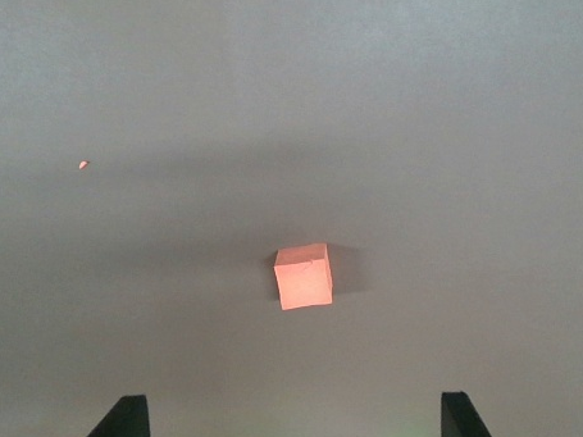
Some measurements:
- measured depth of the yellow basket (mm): Not in frame.
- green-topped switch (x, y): Not in this picture.
- depth offset the surface at (409, 423) relative to the orange block at (304, 276) (mm): 121
